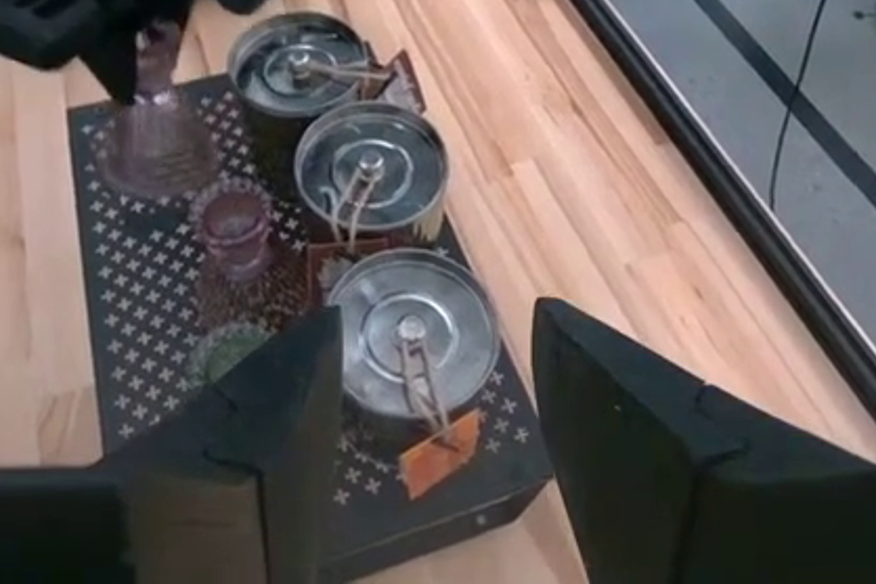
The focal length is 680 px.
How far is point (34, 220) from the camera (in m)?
0.573
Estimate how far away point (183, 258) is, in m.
0.402
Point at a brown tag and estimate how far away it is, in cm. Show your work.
Position in the image: (434, 459)
Endpoints: (405, 479), (478, 430)
Size in the image = √((478 − 405)² + (479 − 430)²) = 88 px
Physical size ≈ 3.6 cm
Distance = focal length × physical size ÷ size in the image = 680 × 3.6 ÷ 88 = 27.8 cm
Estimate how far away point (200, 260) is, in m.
0.400
